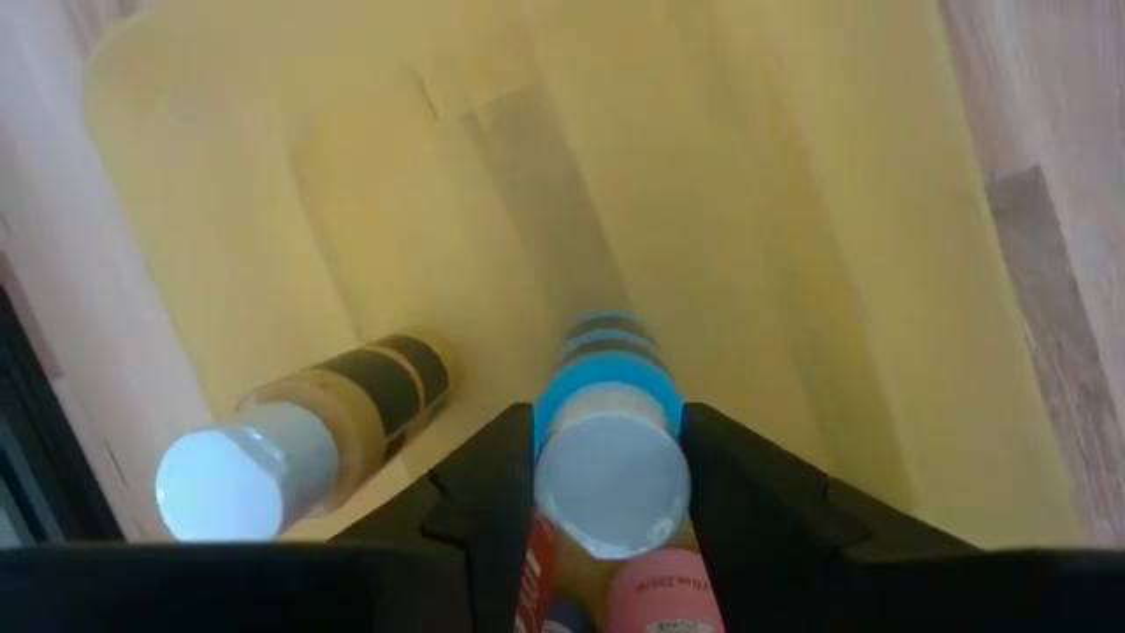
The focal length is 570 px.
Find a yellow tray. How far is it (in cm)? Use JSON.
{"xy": [844, 264], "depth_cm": 18.3}
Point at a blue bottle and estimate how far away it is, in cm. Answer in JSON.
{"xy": [607, 442], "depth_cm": 9.4}
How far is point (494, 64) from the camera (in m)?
0.19
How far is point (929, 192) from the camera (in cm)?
17.7
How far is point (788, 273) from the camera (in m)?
0.18
